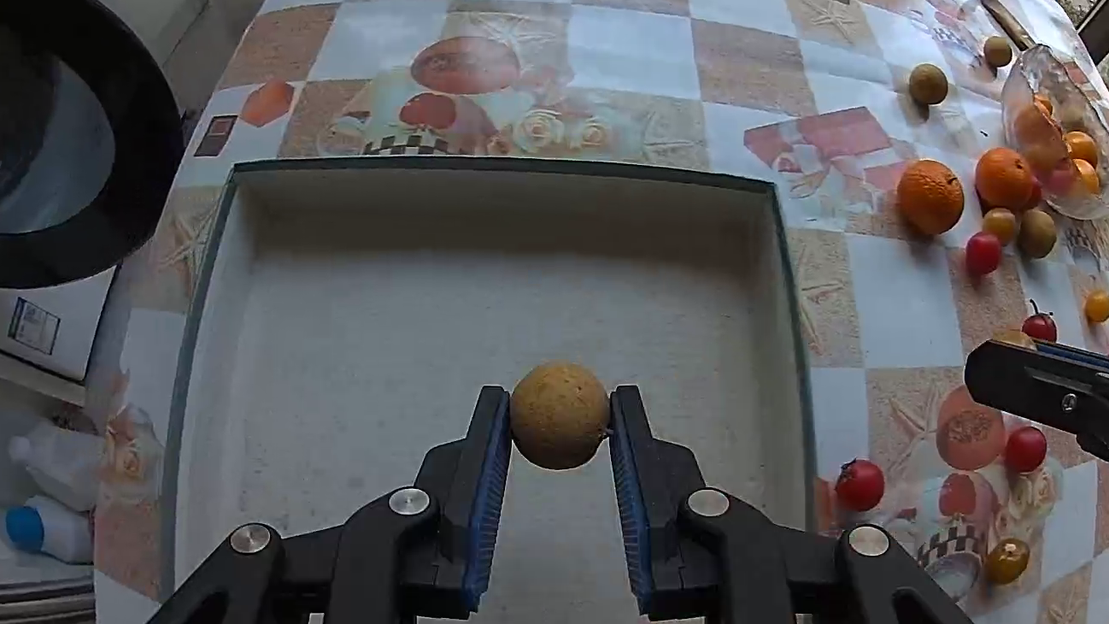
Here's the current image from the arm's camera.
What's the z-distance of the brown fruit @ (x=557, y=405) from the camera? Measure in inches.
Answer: 4.2 inches.
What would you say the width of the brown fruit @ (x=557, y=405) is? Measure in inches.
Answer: 0.8 inches.
